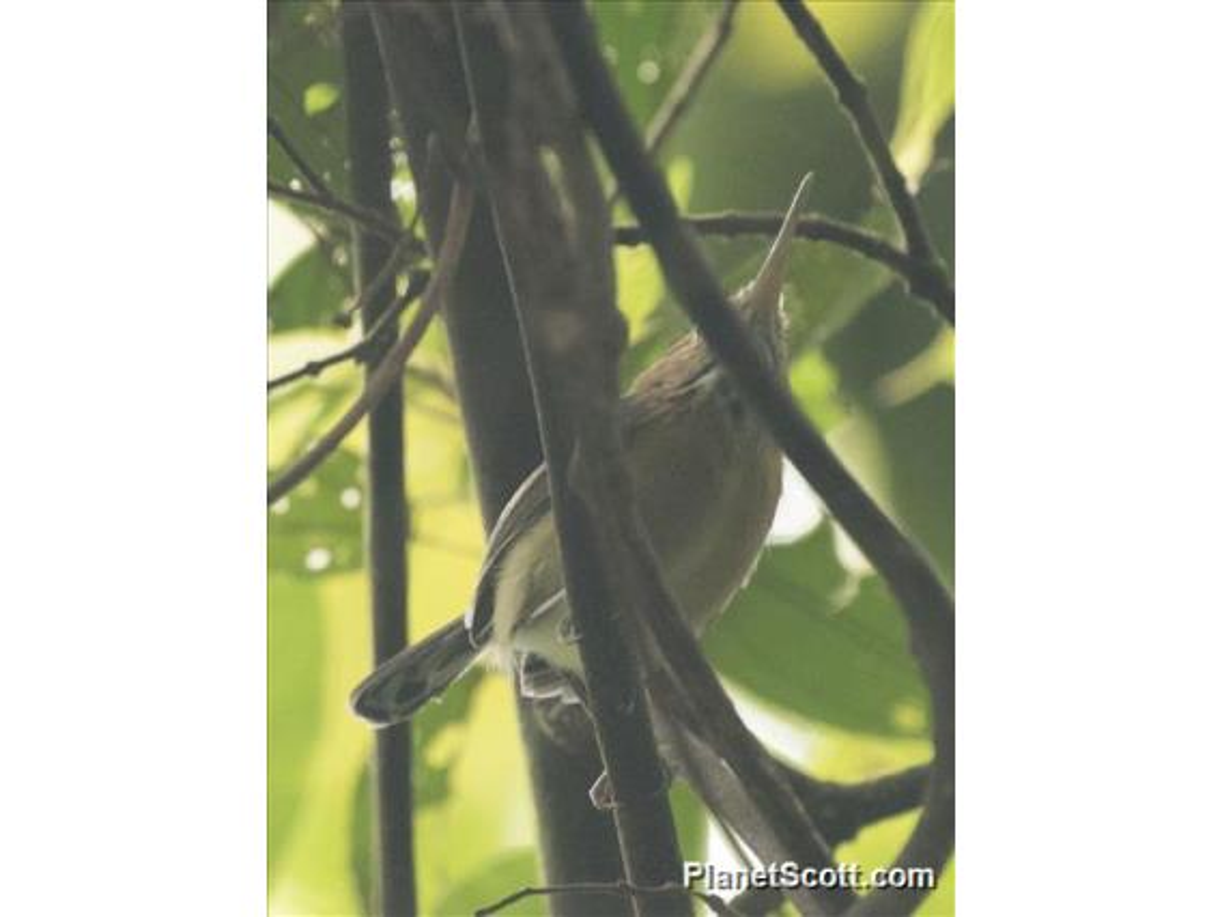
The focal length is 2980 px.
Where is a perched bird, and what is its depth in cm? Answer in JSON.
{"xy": [676, 502], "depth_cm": 63.9}
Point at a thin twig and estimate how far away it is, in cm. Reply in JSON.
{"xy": [822, 233], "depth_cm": 64.5}
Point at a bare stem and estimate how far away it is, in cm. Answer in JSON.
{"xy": [392, 356], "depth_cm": 62.6}
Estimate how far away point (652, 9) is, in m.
0.656
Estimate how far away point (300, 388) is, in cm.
66.0
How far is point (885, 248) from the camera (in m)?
0.645
